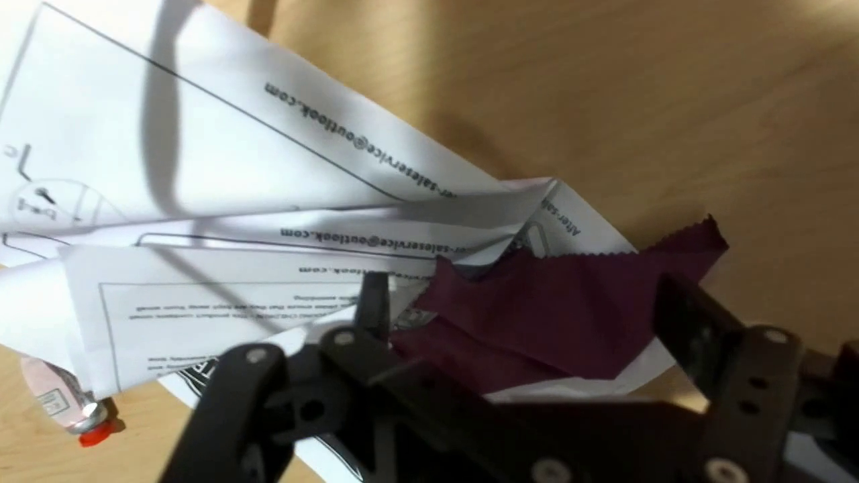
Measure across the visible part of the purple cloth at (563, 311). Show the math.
Real size ≈ 5.4 cm
Edge pixels: (555, 256), (574, 376)
Size in pixels = √((574 - 555)² + (376 - 256)²) = 121 px
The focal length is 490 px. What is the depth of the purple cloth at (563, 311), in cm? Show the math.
Distance from the camera = focal length × real size / size in pixels = 490 × 5.4 / 121 = 21.9 cm
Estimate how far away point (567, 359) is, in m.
0.218
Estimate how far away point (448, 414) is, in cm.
8.4
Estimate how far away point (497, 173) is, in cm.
20.8
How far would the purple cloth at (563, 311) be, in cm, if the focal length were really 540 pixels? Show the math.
Distance from the camera = focal length × real size / size in pixels = 540 × 5.4 / 121 = 24.1 cm
